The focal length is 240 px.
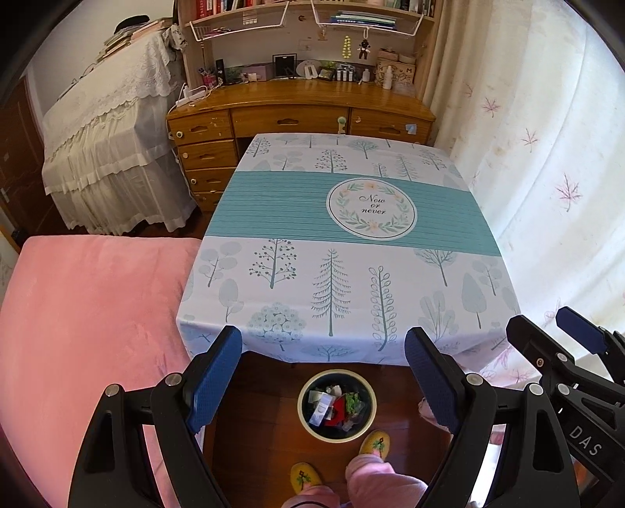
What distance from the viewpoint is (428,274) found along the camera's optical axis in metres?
0.425

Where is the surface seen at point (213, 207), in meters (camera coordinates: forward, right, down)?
(1.295, -0.642, -0.360)

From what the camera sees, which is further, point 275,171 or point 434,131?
point 434,131

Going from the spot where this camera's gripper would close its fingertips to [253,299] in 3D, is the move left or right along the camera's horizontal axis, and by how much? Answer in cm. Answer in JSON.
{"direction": "left", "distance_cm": 11.3}

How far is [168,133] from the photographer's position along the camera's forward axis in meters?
0.909

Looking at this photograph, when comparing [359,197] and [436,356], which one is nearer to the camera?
[436,356]

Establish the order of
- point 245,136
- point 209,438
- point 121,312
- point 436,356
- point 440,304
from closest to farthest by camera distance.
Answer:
point 436,356 → point 440,304 → point 121,312 → point 209,438 → point 245,136

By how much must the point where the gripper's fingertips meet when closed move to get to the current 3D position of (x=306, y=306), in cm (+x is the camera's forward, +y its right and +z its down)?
(25.4, -2.5, 2.7)

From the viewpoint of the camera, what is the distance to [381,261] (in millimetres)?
437

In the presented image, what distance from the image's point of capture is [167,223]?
4.020 feet

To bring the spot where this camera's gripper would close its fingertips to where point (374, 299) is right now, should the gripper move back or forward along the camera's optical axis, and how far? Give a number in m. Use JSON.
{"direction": "forward", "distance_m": 0.264}

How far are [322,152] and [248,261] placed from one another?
1.369ft

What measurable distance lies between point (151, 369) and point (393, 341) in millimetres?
534

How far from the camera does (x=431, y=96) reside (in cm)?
79.0

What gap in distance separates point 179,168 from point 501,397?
1.514m

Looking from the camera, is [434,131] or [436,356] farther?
[434,131]

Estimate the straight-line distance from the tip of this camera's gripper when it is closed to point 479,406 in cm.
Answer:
9.3

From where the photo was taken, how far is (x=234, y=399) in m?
0.857

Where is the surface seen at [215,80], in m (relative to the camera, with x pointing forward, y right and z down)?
(0.949, -0.602, -1.066)

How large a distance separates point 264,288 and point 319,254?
119mm

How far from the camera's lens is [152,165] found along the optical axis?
935 mm

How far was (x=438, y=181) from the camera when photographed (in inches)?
23.46

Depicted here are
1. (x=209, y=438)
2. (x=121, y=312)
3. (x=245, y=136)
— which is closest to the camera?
(x=121, y=312)

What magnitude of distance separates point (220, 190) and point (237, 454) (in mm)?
1296

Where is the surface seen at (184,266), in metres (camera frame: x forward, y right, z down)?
(0.560, -0.359, -0.004)

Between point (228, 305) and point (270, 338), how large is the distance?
0.298 feet

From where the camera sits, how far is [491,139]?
459mm
